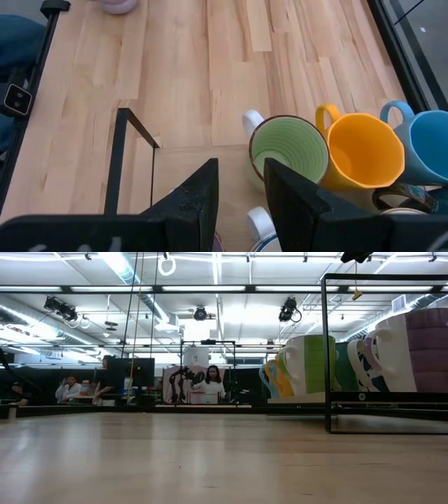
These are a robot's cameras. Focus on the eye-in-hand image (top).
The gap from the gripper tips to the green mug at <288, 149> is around 9 in.
